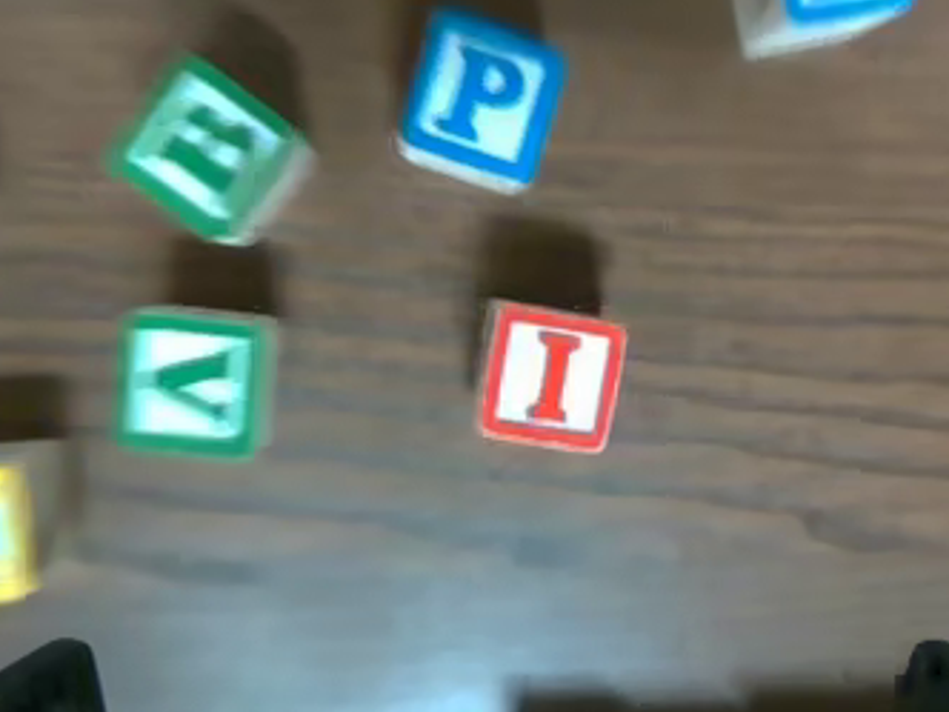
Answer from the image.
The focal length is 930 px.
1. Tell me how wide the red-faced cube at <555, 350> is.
About 3.0 centimeters
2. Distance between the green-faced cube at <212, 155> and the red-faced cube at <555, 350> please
About 8.5 centimeters
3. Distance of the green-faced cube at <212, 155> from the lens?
About 19.7 centimeters
